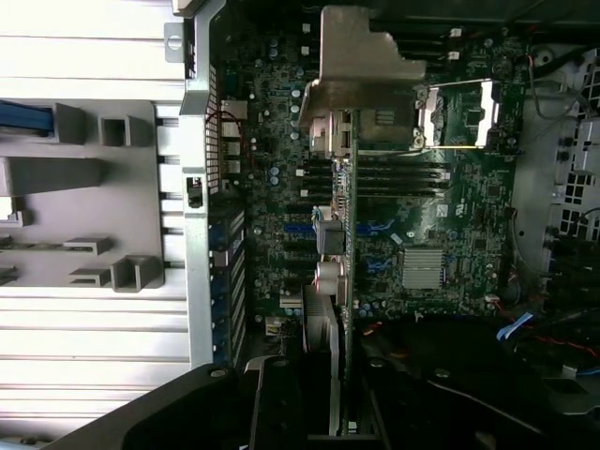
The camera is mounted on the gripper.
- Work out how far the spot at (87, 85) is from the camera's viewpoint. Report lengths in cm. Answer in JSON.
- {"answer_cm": 38.7}
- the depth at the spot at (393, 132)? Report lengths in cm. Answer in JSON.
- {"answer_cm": 37.7}
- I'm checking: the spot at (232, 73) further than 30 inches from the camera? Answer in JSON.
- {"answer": false}
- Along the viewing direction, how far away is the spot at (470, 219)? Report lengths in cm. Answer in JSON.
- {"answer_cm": 39.7}
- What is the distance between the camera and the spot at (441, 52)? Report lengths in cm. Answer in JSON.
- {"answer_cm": 36.0}
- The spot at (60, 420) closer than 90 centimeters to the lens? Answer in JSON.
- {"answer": true}
